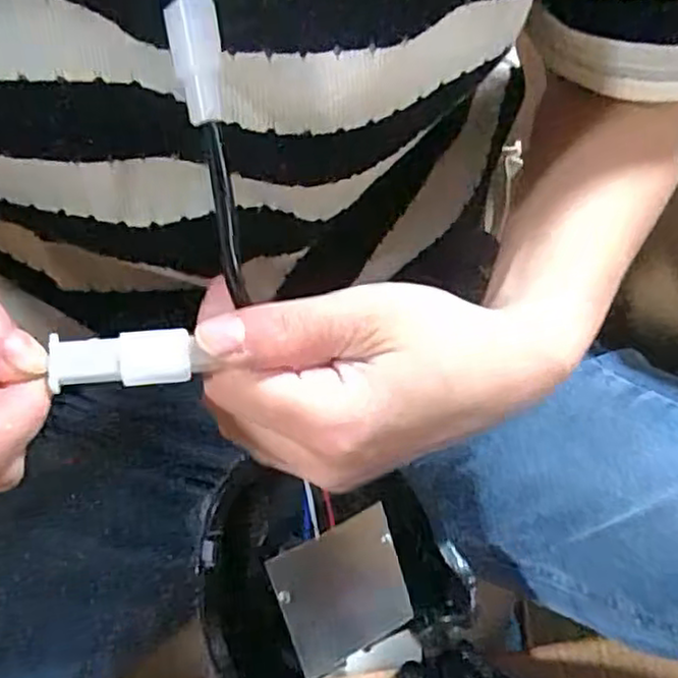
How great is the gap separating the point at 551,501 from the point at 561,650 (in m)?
0.124

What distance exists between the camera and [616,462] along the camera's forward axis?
357 mm

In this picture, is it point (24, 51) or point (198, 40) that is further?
point (24, 51)

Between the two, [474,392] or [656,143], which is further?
[656,143]

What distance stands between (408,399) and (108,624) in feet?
0.932

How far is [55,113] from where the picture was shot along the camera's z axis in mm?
214

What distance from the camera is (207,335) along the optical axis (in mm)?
189

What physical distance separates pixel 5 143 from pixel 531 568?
32.6cm

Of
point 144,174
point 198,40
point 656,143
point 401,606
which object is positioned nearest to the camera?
point 198,40

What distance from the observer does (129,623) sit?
400mm

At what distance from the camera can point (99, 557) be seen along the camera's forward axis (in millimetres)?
397

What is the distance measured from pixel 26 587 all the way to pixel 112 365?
253 millimetres

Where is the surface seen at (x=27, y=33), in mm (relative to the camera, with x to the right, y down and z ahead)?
(-88, -87, 200)

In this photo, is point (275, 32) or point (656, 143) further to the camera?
point (656, 143)

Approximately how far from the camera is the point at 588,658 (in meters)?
0.435

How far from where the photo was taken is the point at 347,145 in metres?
0.230

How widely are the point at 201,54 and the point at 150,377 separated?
0.086 meters

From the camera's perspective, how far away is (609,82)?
275mm

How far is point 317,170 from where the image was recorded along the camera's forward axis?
233mm

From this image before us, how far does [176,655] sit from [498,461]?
8.45 inches

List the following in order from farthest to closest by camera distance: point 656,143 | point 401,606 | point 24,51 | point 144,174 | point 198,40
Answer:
point 401,606, point 656,143, point 144,174, point 24,51, point 198,40

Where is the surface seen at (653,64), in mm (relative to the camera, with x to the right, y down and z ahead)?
(117, -102, 263)

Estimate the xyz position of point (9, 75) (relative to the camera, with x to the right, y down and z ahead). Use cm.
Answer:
(-9.5, -7.6, 20.4)
